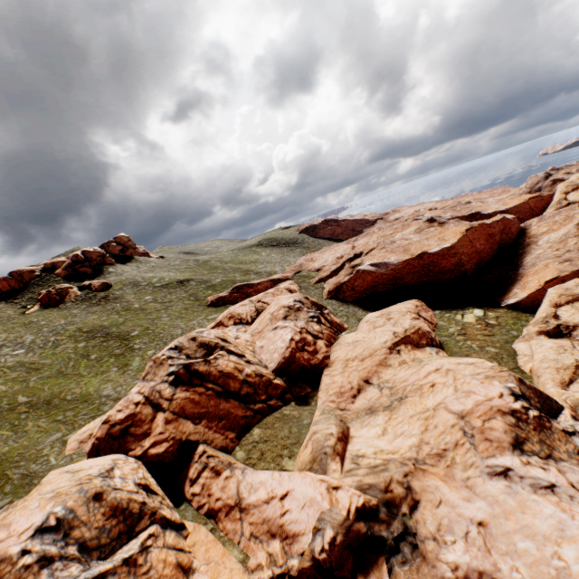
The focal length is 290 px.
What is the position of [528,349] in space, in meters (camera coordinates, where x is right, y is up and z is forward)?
(26.10, -6.56, 31.58)

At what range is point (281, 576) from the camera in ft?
51.7

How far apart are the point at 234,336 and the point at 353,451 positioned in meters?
22.2

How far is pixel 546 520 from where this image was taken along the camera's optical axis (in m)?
13.8

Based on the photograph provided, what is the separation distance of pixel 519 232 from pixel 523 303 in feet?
88.3

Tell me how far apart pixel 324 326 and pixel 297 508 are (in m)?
21.6

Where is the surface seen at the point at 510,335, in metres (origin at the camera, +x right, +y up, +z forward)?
(27.36, -5.65, 35.81)

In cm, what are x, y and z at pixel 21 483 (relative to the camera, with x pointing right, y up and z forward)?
(-2092, -1513, 2258)

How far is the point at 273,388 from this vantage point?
29.4 metres

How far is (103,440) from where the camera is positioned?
22.3 m

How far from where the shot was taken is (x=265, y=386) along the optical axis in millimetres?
29094

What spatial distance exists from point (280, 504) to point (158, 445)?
34.1ft

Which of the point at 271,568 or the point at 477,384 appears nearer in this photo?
the point at 271,568

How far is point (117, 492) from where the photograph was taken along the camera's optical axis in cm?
1725

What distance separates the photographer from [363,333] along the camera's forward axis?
36781 millimetres

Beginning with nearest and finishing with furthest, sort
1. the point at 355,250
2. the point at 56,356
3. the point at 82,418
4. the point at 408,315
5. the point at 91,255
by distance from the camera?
1. the point at 82,418
2. the point at 408,315
3. the point at 56,356
4. the point at 355,250
5. the point at 91,255

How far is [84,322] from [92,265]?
73.4ft

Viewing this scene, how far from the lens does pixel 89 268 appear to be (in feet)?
211

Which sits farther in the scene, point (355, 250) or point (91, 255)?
point (91, 255)

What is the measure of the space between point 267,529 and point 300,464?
4.89 meters

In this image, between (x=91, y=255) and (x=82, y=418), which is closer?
(x=82, y=418)

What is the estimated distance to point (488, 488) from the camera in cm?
1617

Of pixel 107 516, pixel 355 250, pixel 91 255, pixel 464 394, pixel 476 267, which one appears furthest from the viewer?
pixel 91 255
